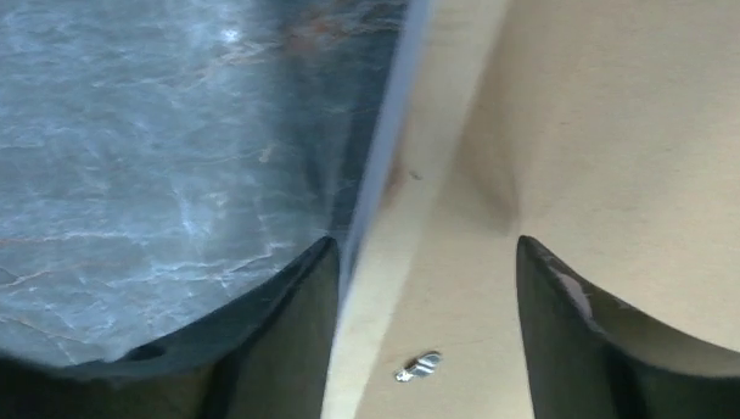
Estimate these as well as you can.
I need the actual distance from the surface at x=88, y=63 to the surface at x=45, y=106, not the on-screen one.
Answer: 1.7 centimetres
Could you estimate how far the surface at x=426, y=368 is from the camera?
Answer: 21.8 centimetres
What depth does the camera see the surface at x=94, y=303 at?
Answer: 18.5 centimetres
